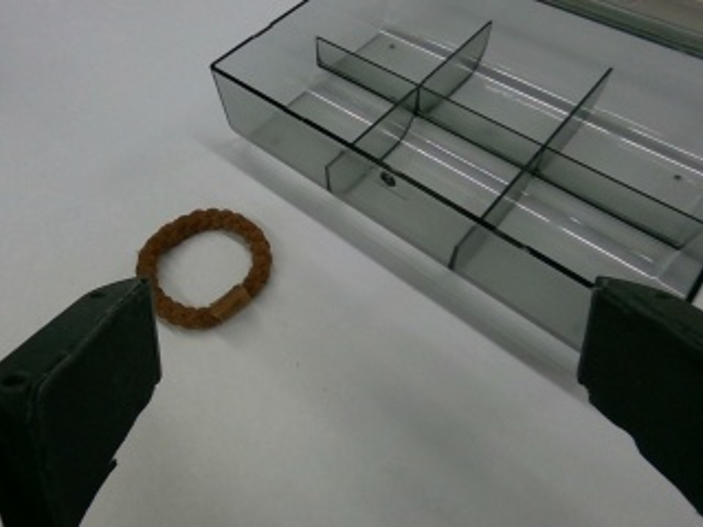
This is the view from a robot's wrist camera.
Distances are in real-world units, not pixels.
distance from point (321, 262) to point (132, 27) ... 208 mm
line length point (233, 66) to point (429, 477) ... 172 mm
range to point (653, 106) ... 228 mm
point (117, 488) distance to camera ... 148 mm
